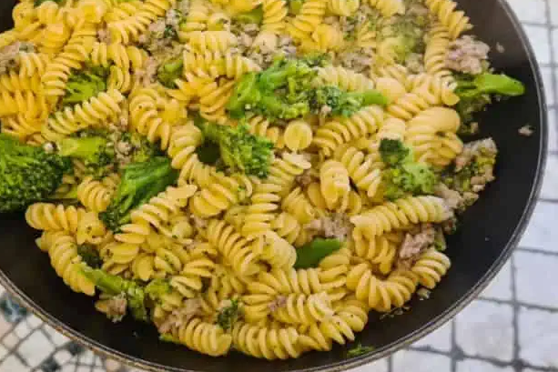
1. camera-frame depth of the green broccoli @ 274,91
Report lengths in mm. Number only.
576
